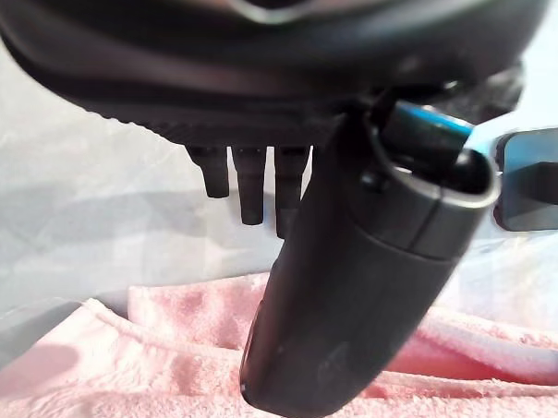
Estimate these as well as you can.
Prompt: Give the depth of point 338,364 relative to the camera. Use a full sentence.
Response: Point 338,364 sits 0.060m from the camera.

Prompt: Is point 66,316 further back in the scene than point 499,97?
Response: Yes.

Prompt: Check which of point 321,262 and point 94,199 is farther from the camera. Use a full sentence.
Response: Of the two, point 321,262 and point 94,199, the farther is point 94,199.

Prompt: Compute the norm of the vector from point 321,262 to point 499,97. Use a full sentence.
Response: From point 321,262 to point 499,97 it is 0.041m.

Prompt: What depth does the camera see point 0,279 at? Use a full sentence.
Response: The distance from the camera to point 0,279 is 0.253m.

Prompt: From the camera, how far is point 61,124? Use a full sentence.
Response: The camera depth at point 61,124 is 0.214m.

